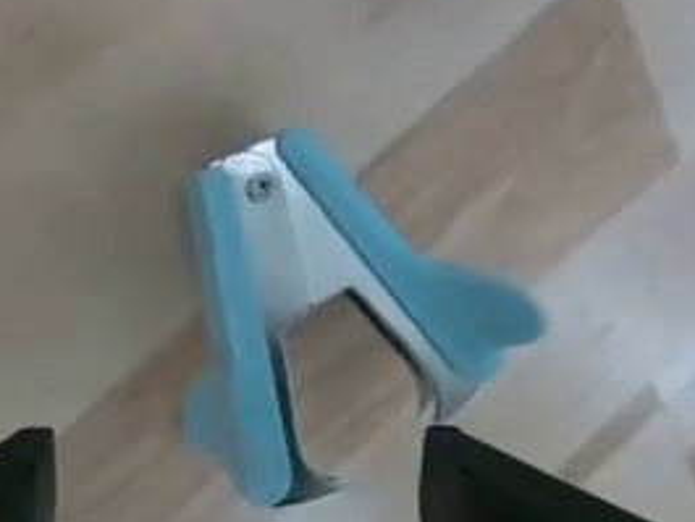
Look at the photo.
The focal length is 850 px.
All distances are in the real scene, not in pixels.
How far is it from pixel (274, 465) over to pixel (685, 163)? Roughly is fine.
4 in
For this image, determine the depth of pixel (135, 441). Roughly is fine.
6 in
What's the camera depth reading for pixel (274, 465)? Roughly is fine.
5 in
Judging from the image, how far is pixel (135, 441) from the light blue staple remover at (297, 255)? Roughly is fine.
2 in
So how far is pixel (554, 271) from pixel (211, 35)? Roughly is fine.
3 in
